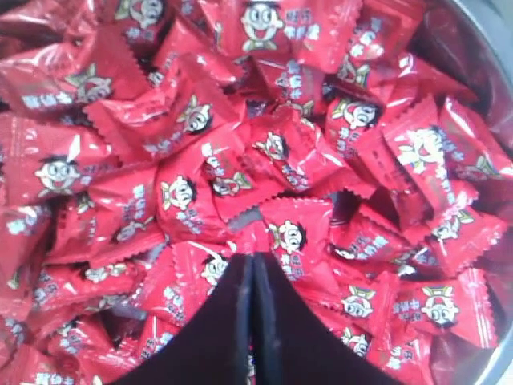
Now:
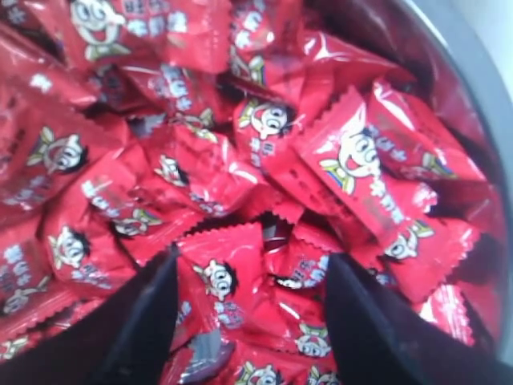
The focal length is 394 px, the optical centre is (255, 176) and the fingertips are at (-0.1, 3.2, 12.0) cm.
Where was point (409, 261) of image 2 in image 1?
[450, 241]
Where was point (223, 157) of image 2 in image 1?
[315, 141]
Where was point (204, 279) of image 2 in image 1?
[276, 236]
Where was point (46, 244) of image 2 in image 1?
[158, 189]
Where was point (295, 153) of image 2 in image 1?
[381, 136]
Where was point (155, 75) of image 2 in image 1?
[280, 69]
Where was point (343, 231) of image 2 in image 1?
[404, 208]
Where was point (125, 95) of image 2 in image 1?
[246, 82]
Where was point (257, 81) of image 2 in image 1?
[360, 83]
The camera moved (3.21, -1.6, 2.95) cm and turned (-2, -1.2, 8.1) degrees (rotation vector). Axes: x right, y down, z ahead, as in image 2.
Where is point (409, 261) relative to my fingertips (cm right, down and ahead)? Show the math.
Match in image 1: (450, 241)
Lens distortion: small
With the camera's turn undone = (450, 241) rotated by (2, 1.2, -8.1) degrees = (466, 199)
Parallax in y = 199 - 261 = -62 px
Pixels from centre = 199 - 176 = 23 px
Depth = (focal length * move down - pixels from centre * move ahead) / parallax = (394 * (-1.6) - 23 * 2.95) / (-62) = (-630.4 - 67.85) / (-62) = -698.25 / (-62) = 11.3 cm
Right of the camera = (x - centre x) * depth / focal length = (409 - 255) * 11.3 / 394 = 4.4 cm
Down from the camera = (y - centre y) * depth / focal length = (261 - 176) * 11.3 / 394 = 2.4 cm
From the fingertips = (right, down, depth) - fingertips = (4.4, 2.4, 11.3) - (-0.1, 3.2, 12.0) = (4.5, -0.8, -0.7) cm
Between the fingers? maybe
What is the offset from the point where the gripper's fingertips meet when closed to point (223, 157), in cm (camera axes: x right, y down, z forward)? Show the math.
Match in image 1: (315, 141)
Lens distortion: small
With the camera's turn undone = (315, 141) rotated by (2, 1.2, -8.1) degrees = (317, 118)
Parallax in x = 317 - 223 = 94 px
Pixels from centre = 317 - 255 = 62 px
Depth = (focal length * move right - pixels from centre * move ahead) / parallax = (394 * 3.21 - 62 * 2.95) / 94 = (1264.74 - 182.9) / 94 = 1081.84 / 94 = 11.5 cm
Right of the camera = (x - centre x) * depth / focal length = (223 - 255) * 11.5 / 394 = -0.9 cm
Down from the camera = (y - centre y) * depth / focal length = (157 - 176) * 11.5 / 394 = -0.6 cm
From the fingertips = (right, down, depth) - fingertips = (-0.9, -0.6, 11.5) - (-0.1, 3.2, 12.0) = (-0.8, -3.8, -0.5) cm
Between the fingers? no
